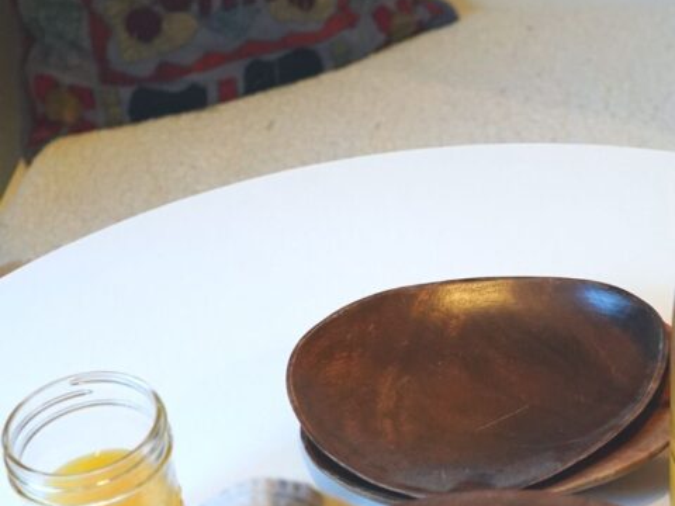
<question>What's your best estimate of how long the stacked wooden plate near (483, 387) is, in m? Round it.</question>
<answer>approx. 0.19 m</answer>
